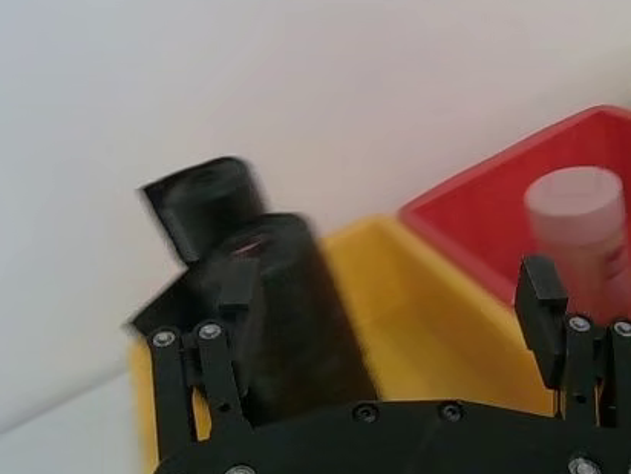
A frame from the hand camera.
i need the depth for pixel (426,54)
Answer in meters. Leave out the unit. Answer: 0.459
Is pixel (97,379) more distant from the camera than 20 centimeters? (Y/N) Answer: Y
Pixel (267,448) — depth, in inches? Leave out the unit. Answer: 4.6
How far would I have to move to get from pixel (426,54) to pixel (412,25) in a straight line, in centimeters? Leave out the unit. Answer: 2.6
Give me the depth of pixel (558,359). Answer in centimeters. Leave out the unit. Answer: 14.8
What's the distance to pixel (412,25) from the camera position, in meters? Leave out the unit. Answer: 0.446
